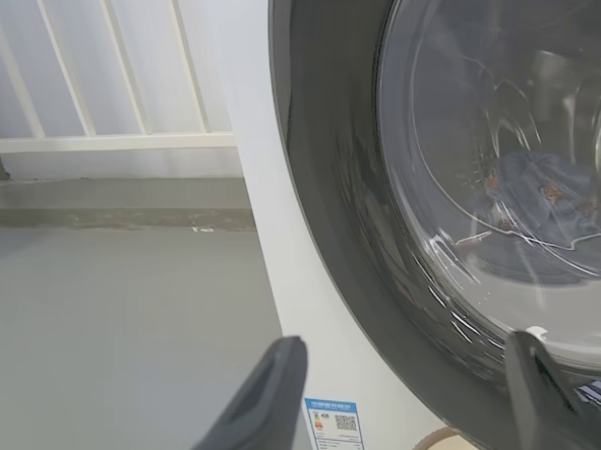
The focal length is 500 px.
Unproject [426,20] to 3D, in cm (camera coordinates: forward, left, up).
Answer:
(35.4, -9.0, 14.8)

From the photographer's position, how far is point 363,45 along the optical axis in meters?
0.361

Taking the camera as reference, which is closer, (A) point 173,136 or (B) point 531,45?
(B) point 531,45

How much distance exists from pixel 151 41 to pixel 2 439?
2.752 ft

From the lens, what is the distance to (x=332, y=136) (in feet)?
1.263

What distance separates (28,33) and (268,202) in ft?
3.626

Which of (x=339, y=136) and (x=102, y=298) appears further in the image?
(x=102, y=298)

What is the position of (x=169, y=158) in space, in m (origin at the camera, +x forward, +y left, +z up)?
(1.385, 0.323, 0.164)

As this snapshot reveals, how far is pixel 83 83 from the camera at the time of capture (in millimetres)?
1329

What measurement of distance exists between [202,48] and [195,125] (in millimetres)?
185

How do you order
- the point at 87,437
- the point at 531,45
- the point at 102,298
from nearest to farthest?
the point at 531,45, the point at 87,437, the point at 102,298

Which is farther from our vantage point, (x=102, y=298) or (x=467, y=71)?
(x=102, y=298)

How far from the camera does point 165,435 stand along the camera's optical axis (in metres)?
0.736

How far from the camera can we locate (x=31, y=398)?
0.870m

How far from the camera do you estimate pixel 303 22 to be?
13.89 inches

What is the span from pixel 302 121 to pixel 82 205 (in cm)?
112.9

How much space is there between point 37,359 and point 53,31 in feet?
2.370

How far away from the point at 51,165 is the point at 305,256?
1259mm

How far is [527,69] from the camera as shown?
0.351 metres

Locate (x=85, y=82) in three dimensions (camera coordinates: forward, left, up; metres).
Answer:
(1.324, 0.492, 0.332)

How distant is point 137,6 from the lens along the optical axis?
1.187 meters

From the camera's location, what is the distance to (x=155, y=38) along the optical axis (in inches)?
47.58

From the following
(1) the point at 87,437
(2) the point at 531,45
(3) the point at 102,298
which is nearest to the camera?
(2) the point at 531,45
